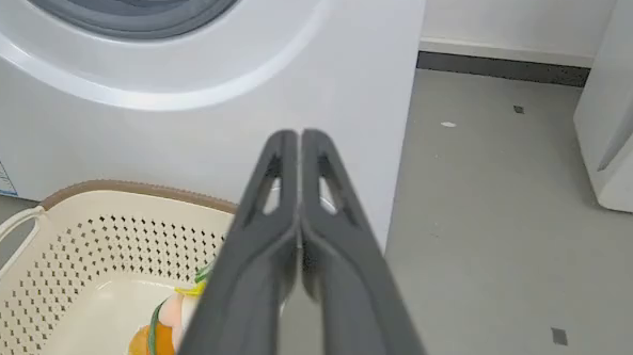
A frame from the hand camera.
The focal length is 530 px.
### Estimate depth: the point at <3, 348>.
Roughly 53.4 centimetres.

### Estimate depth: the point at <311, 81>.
Roughly 50.2 centimetres.

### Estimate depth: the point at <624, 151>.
Roughly 71.3 centimetres.

